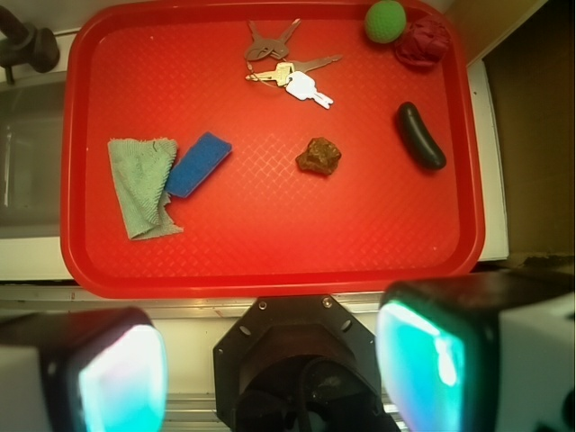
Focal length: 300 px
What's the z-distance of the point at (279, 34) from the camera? about 0.320 metres
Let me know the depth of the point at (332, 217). about 0.305 metres
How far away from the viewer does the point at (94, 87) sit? about 0.312 metres
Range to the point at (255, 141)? about 0.310 metres
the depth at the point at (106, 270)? about 0.294 metres
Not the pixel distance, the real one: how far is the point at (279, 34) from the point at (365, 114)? about 0.130 metres
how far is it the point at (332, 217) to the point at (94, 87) about 0.295 metres
